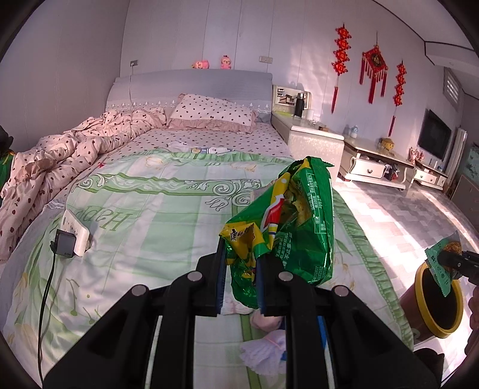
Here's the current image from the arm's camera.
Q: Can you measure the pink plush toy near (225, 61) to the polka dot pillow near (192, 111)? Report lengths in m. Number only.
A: 0.920
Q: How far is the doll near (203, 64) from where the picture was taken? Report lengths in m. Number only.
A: 1.767
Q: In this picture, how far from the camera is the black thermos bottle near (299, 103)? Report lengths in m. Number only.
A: 1.710
